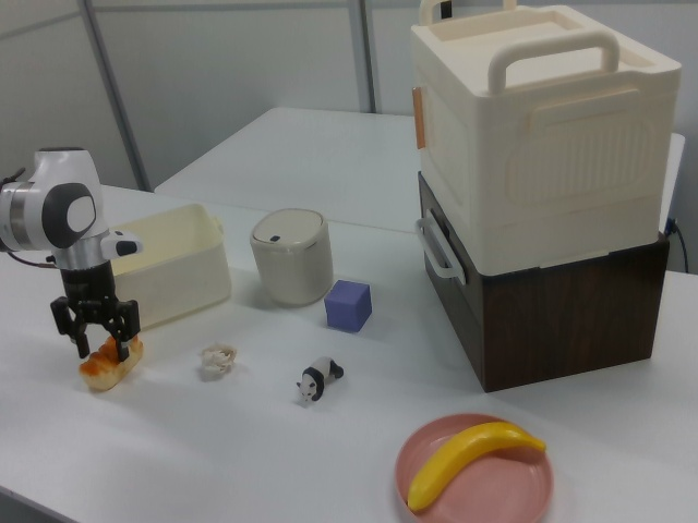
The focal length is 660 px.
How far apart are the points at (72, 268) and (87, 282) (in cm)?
3.2
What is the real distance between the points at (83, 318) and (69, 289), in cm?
6.7
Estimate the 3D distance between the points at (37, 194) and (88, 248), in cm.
13.7
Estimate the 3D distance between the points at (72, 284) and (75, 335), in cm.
11.0
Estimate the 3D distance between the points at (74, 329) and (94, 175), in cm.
26.7
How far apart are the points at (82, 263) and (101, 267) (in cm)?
4.1
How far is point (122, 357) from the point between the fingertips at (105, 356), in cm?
4.1
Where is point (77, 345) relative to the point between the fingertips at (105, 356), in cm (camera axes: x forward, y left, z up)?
-1.0, 4.1, 2.0
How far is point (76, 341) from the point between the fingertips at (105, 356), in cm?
5.2
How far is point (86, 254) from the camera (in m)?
1.002
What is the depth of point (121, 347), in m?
1.085
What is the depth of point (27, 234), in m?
0.889
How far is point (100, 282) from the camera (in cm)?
103.4
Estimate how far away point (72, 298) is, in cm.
103.3
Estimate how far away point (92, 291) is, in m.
1.029
